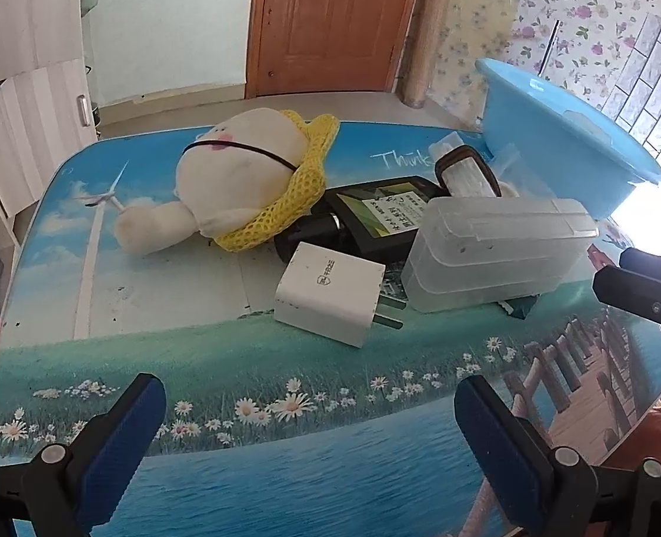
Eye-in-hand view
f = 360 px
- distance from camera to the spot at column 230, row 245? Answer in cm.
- 16.4cm
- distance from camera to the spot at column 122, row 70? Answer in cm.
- 115.0cm
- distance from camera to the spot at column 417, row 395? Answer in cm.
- 15.8cm
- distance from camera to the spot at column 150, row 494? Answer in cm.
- 10.7cm
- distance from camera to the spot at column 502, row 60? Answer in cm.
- 133.8cm
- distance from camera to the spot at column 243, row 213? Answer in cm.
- 16.2cm
